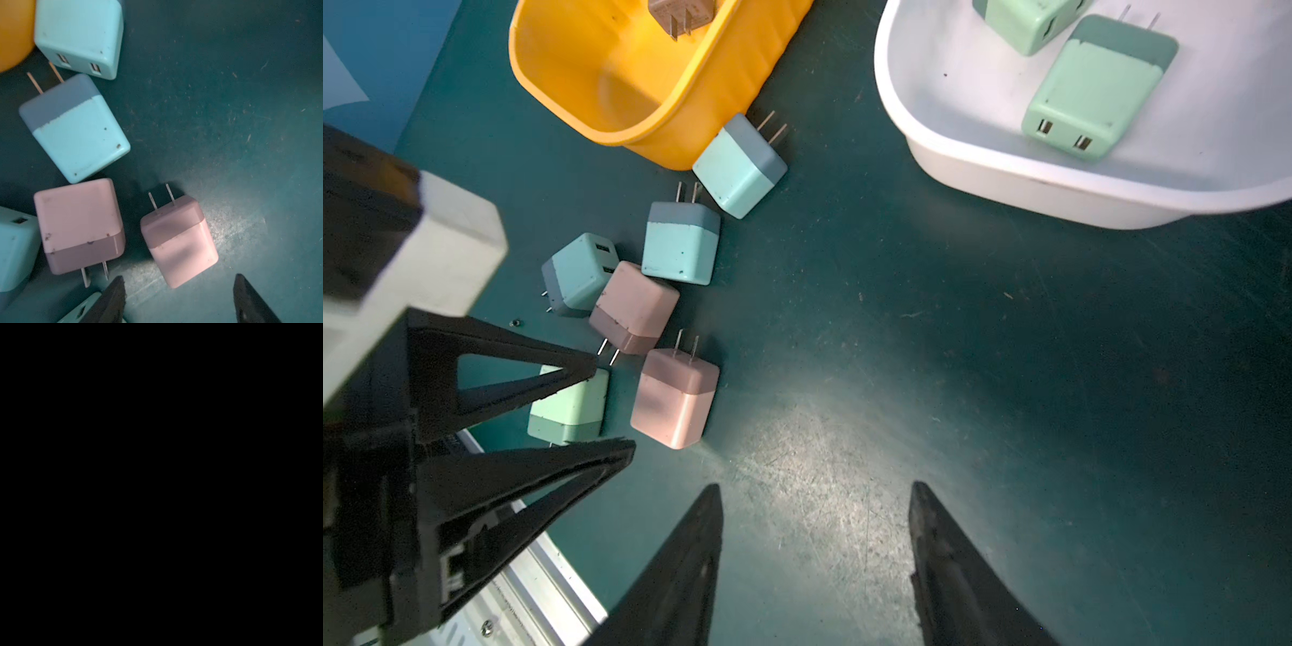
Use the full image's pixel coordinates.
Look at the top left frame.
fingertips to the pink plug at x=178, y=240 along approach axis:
0.021 meters.
